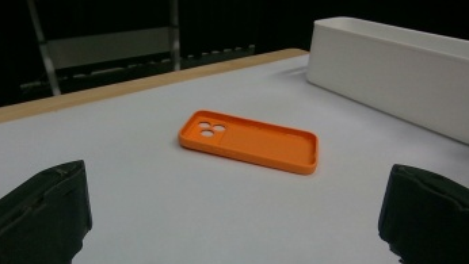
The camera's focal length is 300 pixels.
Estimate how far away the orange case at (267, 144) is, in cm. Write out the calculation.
True span ≈ 15.6 cm
Edge pixels: (183, 127), (316, 155)
Span in pixels = sqrt((316 - 183)^2 + (155 - 127)^2) = 136 px
Distance = focal length * true span / span in pixels = 300 * 15.6 / 136 = 34.4 cm
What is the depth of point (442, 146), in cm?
35.3
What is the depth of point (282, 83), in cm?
50.0
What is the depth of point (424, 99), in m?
0.369
